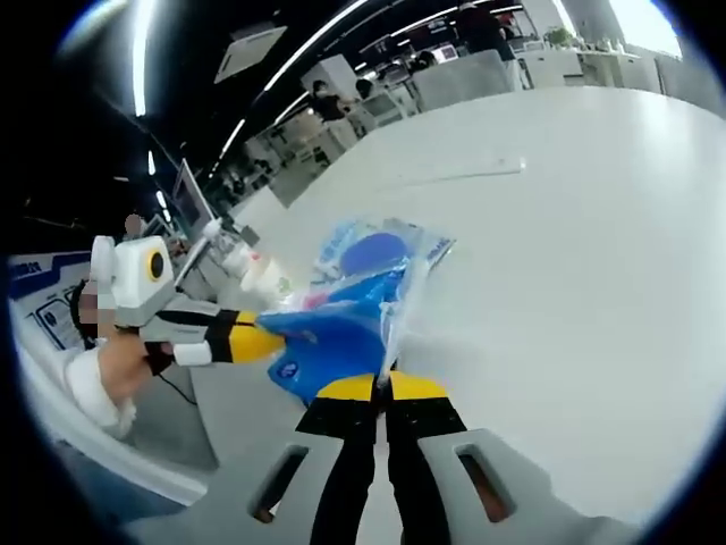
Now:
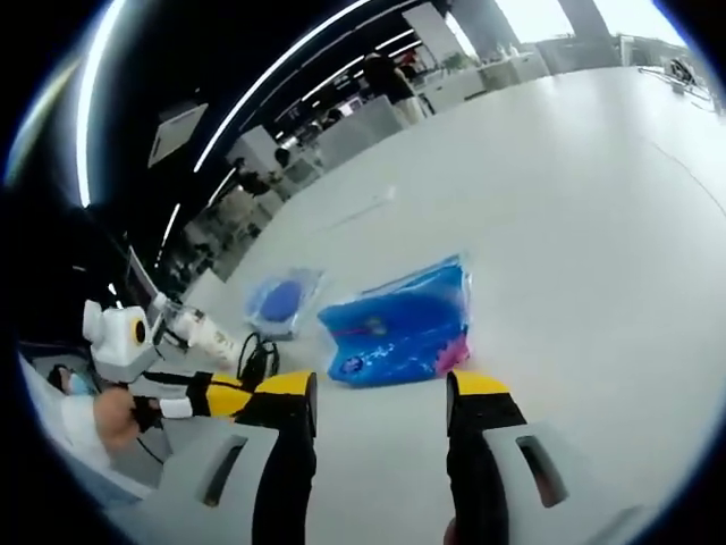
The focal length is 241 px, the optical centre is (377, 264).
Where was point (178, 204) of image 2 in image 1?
[243, 120]
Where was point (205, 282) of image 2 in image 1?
[262, 201]
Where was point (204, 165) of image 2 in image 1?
[276, 84]
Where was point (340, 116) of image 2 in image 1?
[432, 60]
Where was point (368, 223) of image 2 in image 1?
[497, 191]
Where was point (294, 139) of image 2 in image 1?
[373, 73]
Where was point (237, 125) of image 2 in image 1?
[317, 51]
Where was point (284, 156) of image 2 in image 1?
[366, 87]
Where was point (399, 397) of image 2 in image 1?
[533, 440]
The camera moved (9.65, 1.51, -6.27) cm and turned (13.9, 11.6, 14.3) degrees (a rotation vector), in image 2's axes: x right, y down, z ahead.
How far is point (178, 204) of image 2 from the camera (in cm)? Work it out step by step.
Match in image 1: (243, 120)
Lens distortion: too large to triangulate
Depth by eye: about 370.5 cm
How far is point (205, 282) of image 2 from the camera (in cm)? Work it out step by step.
Match in image 1: (262, 201)
Lens distortion: too large to triangulate
Depth by eye: about 179.6 cm
